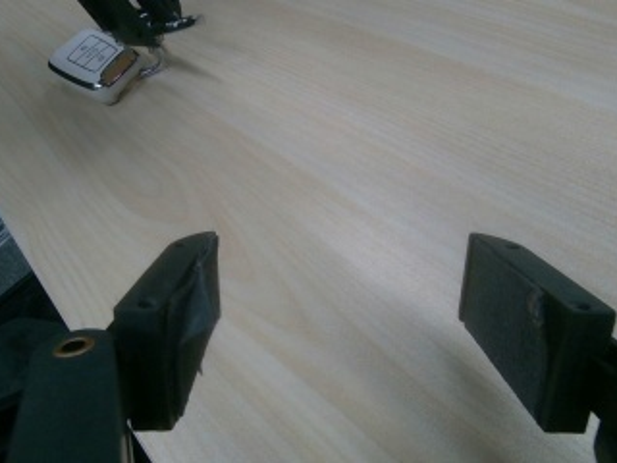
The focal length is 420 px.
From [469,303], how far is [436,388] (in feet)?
0.129

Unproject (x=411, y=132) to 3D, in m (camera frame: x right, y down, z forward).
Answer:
(0.043, -0.041, 0.174)

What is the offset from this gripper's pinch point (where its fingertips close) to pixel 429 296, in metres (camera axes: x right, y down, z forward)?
(0.033, 0.015, 0.028)

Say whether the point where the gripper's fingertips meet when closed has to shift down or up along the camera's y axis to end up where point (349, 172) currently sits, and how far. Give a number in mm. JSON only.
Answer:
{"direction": "up", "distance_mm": 31}

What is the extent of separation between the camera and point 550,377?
0.072 m

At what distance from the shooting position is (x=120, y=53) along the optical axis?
0.766 feet

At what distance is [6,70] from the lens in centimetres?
29.4

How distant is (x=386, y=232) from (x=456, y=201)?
0.090ft

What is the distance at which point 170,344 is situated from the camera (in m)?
0.070

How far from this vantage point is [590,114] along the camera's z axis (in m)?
0.156

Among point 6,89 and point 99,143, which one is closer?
point 99,143

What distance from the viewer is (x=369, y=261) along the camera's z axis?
152 millimetres

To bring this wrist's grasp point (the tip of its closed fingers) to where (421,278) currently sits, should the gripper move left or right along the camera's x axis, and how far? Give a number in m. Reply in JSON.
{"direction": "right", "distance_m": 0.031}

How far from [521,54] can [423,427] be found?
0.153 meters

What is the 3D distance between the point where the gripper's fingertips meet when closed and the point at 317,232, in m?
0.052

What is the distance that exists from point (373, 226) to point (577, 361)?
94 mm

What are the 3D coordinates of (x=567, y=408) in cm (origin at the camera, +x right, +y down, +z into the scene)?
(4.5, 3.0, 7.3)

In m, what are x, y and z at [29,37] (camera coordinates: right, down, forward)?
(-0.209, -0.145, 0.308)

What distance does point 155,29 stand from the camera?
0.215 meters

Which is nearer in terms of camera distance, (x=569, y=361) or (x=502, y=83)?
(x=569, y=361)

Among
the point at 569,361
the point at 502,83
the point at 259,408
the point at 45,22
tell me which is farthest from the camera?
the point at 45,22

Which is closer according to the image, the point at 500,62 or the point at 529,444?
the point at 529,444

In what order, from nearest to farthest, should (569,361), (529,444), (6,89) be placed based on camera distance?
1. (569,361)
2. (529,444)
3. (6,89)

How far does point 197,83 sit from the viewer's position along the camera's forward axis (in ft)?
0.745

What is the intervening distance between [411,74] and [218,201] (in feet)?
0.340

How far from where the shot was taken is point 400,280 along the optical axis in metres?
0.146
